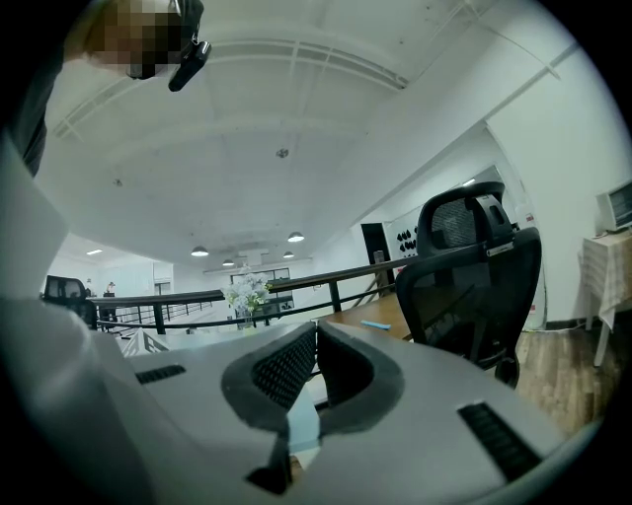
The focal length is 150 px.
Would the surface at (208, 186) be farther from the viewpoint than the surface at (266, 231)?
(A) Yes
(B) No
B
I'm trying to figure out if the surface at (203, 144) or the surface at (202, 314) is closer to the camera. Which?
(A) the surface at (202, 314)
(B) the surface at (203, 144)
B
whats closer to the camera the surface at (276, 173) or the surface at (266, 246)
(A) the surface at (266, 246)
(B) the surface at (276, 173)
B
In this picture, how far from the camera is the surface at (313, 260)?
(A) 14.16 metres
(B) 6.49 metres
B
Measure how far the surface at (202, 314) and the surface at (203, 144) are from each other.
(A) 6.18 metres
(B) 18.82 metres
(C) 10.79 metres
A
If I drew a straight line from the surface at (276, 173) to the surface at (266, 246), how long would it be?
(A) 3.80 metres
(B) 28.52 metres
(C) 7.44 metres
(D) 14.57 metres
A
